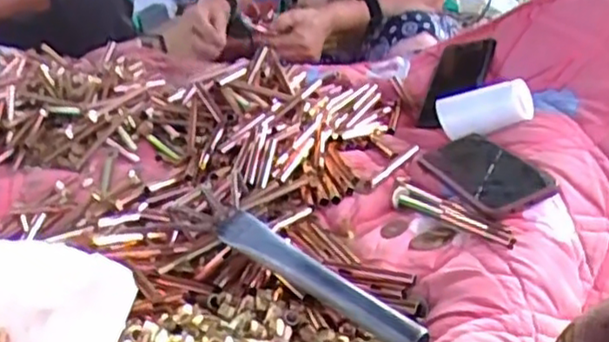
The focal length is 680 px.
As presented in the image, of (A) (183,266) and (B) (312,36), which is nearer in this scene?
(A) (183,266)

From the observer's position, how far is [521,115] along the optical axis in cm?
72.7

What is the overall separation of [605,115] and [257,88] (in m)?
0.405

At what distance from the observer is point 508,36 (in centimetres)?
84.4

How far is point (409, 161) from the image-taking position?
0.717 metres

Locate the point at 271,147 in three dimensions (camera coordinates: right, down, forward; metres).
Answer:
(-0.035, -0.025, 0.750)

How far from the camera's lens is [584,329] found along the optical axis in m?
0.383

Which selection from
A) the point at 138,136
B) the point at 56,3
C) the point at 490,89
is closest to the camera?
the point at 490,89

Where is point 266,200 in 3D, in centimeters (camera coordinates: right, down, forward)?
(-3.8, 3.0, 69.2)

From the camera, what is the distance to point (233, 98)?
2.797 ft

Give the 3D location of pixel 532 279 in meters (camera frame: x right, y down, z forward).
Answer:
(0.179, 0.085, 0.522)

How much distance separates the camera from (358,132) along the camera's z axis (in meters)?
0.812

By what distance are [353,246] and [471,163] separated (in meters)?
0.147

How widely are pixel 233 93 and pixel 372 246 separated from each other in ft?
1.093

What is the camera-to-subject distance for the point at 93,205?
0.743m

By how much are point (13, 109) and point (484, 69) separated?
66.1 centimetres

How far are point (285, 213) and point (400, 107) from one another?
10.02 inches

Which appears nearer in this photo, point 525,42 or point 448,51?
point 525,42

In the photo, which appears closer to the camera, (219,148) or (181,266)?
(181,266)

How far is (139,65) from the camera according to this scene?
3.684ft

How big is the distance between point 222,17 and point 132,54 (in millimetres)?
200

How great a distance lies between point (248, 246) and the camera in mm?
580

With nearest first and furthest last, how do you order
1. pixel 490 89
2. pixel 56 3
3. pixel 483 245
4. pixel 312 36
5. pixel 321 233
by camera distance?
pixel 483 245 → pixel 321 233 → pixel 490 89 → pixel 312 36 → pixel 56 3
